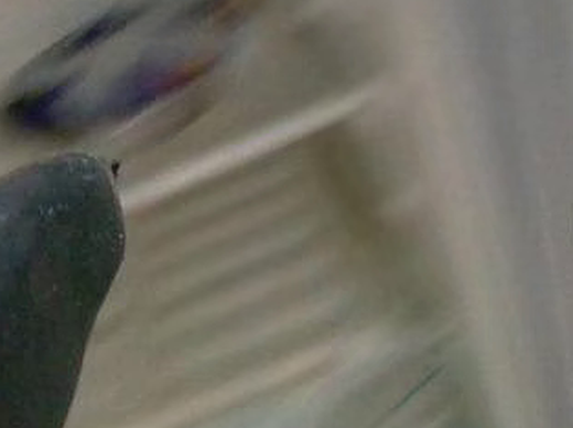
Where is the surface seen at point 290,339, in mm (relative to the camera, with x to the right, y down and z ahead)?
(3, 78, 483)

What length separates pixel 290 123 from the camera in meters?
0.365

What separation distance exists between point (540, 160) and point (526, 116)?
0.059ft

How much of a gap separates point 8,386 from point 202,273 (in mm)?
478

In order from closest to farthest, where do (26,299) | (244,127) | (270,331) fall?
(26,299) → (244,127) → (270,331)

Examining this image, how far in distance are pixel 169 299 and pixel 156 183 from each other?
0.192 m

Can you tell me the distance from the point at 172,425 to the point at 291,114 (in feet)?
0.712

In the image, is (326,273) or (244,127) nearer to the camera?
(244,127)

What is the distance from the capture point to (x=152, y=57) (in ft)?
1.300

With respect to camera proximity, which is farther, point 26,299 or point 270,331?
point 270,331

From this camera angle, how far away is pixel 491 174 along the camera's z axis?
28.6 centimetres

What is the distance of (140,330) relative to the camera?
530 millimetres

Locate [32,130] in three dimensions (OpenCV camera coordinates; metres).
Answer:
(-0.134, -0.044, 0.397)

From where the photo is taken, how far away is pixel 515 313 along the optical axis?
1.169 ft

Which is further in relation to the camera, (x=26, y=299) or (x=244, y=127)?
(x=244, y=127)

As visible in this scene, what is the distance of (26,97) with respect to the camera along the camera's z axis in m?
0.420

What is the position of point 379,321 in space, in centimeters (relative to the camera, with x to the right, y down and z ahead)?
(5.8, 6.5, 46.9)

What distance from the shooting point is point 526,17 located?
0.672ft

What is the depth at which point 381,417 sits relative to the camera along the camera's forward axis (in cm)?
53.5

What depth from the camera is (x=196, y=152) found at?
368 mm

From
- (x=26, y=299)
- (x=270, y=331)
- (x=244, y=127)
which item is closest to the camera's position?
(x=26, y=299)

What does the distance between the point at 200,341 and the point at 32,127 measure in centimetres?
18.6
